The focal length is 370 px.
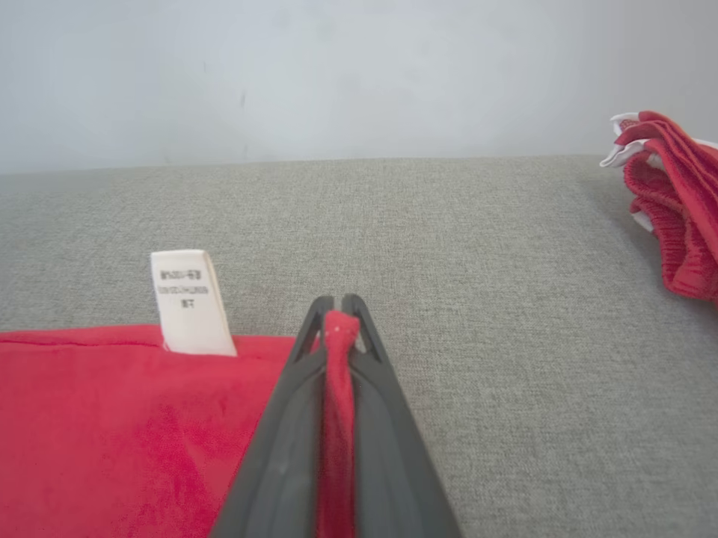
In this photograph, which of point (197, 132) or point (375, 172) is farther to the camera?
point (197, 132)

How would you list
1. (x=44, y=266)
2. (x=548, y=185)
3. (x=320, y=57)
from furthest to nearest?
(x=320, y=57), (x=548, y=185), (x=44, y=266)

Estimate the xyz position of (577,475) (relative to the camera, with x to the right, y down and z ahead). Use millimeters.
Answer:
(75, 71, 122)

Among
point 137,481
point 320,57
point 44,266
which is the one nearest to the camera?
point 137,481

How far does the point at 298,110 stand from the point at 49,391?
368mm

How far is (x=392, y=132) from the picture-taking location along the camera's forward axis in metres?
0.438

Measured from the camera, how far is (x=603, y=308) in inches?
6.86

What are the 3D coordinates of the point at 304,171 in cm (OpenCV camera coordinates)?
(-4.4, -7.7, 29.8)

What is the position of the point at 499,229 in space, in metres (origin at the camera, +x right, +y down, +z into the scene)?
(0.082, -0.023, 0.221)

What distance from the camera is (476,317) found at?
0.172 metres

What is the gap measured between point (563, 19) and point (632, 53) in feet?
0.268

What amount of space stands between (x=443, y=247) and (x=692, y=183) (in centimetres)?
11.9

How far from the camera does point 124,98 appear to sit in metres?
0.424

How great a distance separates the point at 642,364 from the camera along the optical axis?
153mm

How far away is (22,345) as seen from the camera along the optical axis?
0.161 meters

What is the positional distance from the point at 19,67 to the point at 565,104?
60.4 cm

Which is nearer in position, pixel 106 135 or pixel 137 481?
pixel 137 481

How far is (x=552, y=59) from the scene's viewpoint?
0.386 metres

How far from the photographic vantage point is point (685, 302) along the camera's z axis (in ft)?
0.579

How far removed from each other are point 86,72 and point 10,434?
0.427 m

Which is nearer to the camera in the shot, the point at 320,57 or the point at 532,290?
the point at 532,290

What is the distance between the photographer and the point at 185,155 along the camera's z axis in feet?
1.521

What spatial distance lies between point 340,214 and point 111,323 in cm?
14.1
